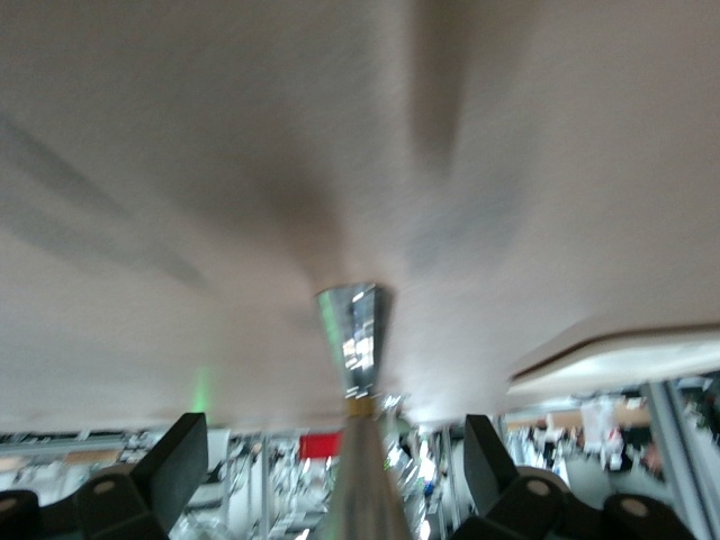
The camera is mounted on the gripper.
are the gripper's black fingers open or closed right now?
they're open, with a wide gap between them.

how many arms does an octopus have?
an octopus has eight arms.

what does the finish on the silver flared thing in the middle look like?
it's smooth and mirror-like, with bright streaky reflections on it.

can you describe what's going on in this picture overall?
it's a slightly blurry view with a big pale surface filling most of the frame and a shiny metal piece with a gold-coloured band in the middle. black gripper parts show along the bottom, and a cluttered room is visible behind them. a pale object with a dark brown edge sits off to the right.

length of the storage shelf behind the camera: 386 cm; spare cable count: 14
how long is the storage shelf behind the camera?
the storage shelf is 386 cm long.

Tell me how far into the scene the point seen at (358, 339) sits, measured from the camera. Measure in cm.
About 20.3 centimetres

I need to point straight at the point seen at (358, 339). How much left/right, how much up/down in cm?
0.8 centimetres to the right and 2.9 centimetres up

